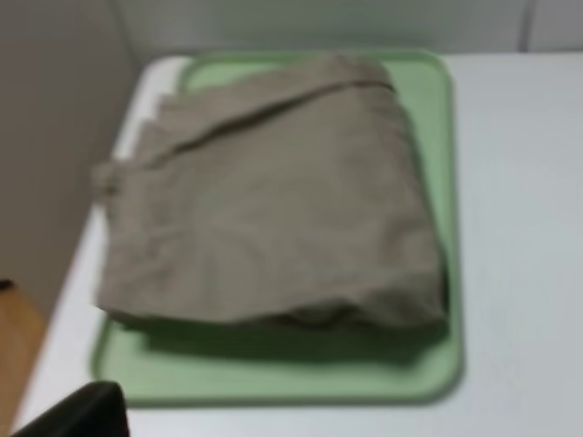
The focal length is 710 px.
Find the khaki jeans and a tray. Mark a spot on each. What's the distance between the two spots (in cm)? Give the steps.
Khaki jeans: pixel (265, 199), depth ≈ 56.0 cm
Tray: pixel (436, 370), depth ≈ 50.2 cm
Gap in the image plane ≈ 17.8 cm
Depth gap = 56.0 - 50.2 = 5.8 cm
Distance = √(gap in the image plane² + depth gap²) = √(17.8² + 5.8²) = 18.7 cm
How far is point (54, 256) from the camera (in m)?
1.136
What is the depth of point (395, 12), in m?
0.692
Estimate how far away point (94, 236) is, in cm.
58.6
